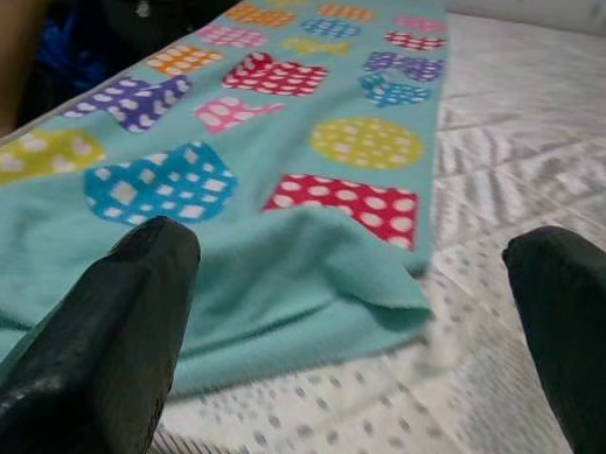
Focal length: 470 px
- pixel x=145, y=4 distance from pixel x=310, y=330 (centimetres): 111.3
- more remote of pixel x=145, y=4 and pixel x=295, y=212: pixel x=145, y=4
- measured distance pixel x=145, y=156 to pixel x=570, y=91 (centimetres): 74.3
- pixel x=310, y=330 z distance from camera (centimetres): 31.3
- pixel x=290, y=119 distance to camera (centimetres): 58.9
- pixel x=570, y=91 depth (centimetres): 82.6
